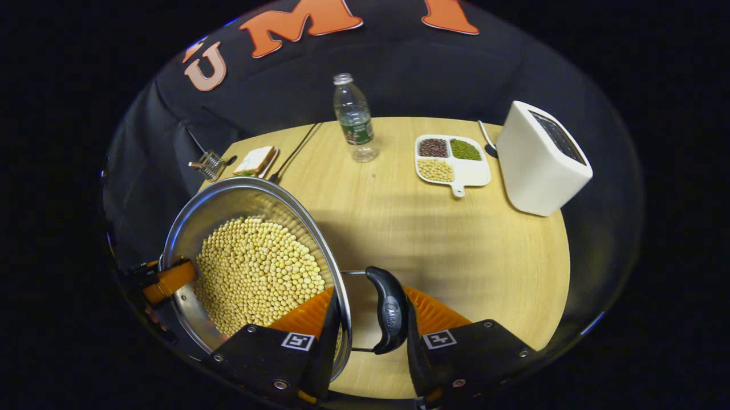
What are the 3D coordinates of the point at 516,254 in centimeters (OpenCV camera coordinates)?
(26.7, 9.1, 23.4)

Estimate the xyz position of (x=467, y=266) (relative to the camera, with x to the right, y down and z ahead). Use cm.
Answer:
(16.3, 10.4, 24.8)

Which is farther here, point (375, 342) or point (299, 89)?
point (299, 89)

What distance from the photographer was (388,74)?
39.1cm

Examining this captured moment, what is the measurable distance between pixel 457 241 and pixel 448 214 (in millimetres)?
58

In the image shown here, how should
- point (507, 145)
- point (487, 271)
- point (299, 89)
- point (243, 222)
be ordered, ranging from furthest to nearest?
point (299, 89)
point (507, 145)
point (487, 271)
point (243, 222)

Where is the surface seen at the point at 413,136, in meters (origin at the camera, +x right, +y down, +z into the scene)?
(0.123, -0.215, 0.436)

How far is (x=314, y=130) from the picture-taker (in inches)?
21.40

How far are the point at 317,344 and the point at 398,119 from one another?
1.950 ft

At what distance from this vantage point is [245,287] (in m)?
0.159

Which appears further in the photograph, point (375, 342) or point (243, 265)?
point (375, 342)

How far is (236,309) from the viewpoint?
0.143 meters

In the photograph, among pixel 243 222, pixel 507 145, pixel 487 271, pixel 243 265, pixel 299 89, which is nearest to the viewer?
pixel 243 265

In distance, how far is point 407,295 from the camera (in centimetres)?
11.9

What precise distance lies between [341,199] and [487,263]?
0.306 metres

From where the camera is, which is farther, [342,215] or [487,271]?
[342,215]

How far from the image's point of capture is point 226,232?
0.189 meters

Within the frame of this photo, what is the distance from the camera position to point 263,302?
15.2 cm

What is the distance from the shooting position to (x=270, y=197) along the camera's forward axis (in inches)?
6.27

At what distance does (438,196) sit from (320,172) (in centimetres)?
27.4

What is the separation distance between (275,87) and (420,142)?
54.7cm

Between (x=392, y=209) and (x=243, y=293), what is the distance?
28.0 cm

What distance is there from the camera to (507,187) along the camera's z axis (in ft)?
0.910
